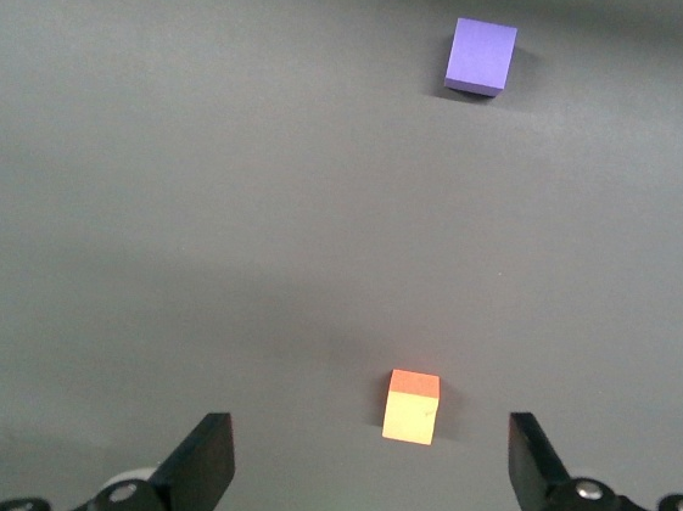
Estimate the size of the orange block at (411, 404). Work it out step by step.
Real span ≈ 8.4 cm
Opposite edges: (405, 441), (417, 372)
Span in the image = sqrt((417 - 405)^2 + (441 - 372)^2) = 70 px
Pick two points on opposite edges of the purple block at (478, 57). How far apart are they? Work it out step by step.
Real span ≈ 6.1 cm
Opposite edges: (451, 51), (509, 64)
Span in the image = sqrt((509 - 451)^2 + (64 - 51)^2) = 59 px
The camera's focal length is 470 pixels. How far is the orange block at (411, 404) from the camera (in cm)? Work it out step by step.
Depth = focal length * real span / span in the image = 470 * 8.4 / 70 = 56.4 cm
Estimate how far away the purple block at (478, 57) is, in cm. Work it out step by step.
Depth = focal length * real span / span in the image = 470 * 6.1 / 59 = 48.6 cm
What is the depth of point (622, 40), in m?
0.515
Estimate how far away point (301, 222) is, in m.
0.586
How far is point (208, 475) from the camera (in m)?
0.133
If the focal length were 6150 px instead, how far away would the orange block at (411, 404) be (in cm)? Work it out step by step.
Depth = focal length * real span / span in the image = 6150 * 8.4 / 70 = 738.0 cm
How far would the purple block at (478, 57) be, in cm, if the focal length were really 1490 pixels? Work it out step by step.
Depth = focal length * real span / span in the image = 1490 * 6.1 / 59 = 154.1 cm
